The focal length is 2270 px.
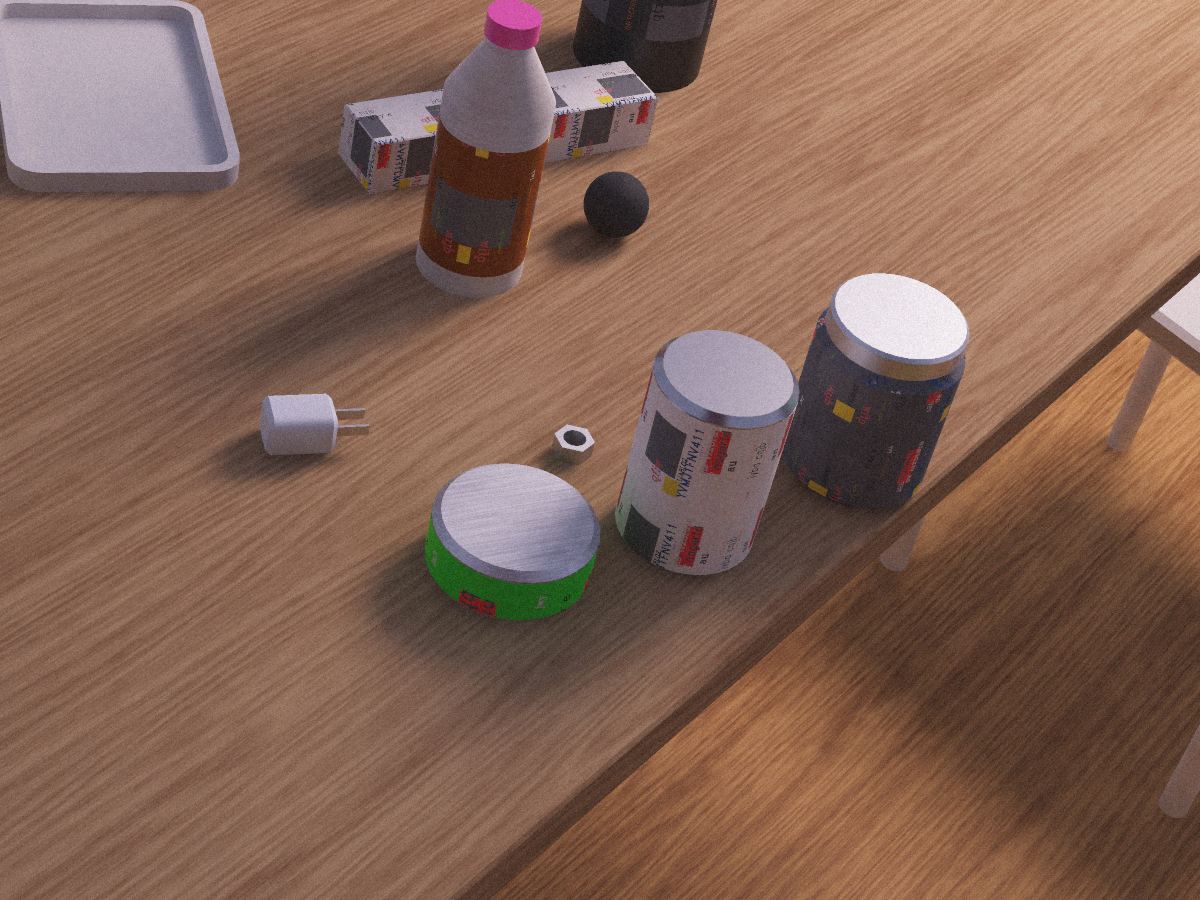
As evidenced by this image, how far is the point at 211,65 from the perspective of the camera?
1413mm

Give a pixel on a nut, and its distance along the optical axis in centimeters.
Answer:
(576, 439), 122.7 centimeters

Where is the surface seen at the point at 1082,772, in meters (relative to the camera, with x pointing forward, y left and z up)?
(2.179, -0.463, -0.310)

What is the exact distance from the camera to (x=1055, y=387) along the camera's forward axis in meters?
1.369

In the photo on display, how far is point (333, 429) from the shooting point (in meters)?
1.173

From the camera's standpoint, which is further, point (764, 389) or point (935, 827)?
point (935, 827)

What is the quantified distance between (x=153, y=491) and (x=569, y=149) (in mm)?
409

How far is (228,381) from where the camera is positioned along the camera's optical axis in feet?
3.989

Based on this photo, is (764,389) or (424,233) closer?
(764,389)

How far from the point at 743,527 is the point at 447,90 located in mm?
298

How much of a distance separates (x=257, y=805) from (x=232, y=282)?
14.75 inches

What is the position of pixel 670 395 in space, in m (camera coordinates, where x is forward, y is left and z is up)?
(1.105, -0.034, 0.027)

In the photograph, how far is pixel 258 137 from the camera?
1389 millimetres

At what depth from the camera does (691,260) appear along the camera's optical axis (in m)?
1.377

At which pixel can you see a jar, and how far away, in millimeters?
(876, 390), 1174 millimeters

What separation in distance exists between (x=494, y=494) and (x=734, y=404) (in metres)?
0.130

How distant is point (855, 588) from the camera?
2313 mm

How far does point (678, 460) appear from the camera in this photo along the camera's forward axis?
1.119 m

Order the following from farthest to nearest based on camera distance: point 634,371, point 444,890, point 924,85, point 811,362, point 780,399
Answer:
point 924,85, point 634,371, point 811,362, point 780,399, point 444,890
